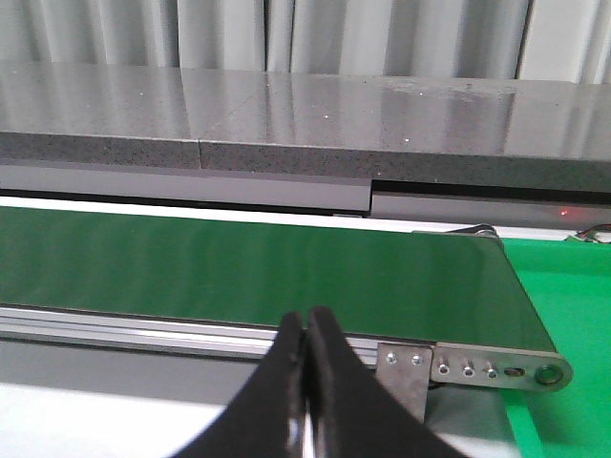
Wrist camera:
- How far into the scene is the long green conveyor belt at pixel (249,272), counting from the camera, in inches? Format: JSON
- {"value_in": 14}
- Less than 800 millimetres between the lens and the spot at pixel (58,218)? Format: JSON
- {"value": true}
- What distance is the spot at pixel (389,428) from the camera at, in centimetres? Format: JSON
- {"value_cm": 7}
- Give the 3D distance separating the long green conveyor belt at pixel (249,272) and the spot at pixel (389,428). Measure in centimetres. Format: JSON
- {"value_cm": 30}
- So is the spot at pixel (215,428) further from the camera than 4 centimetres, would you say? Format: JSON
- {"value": true}
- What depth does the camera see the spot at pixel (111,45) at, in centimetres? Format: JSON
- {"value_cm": 122}
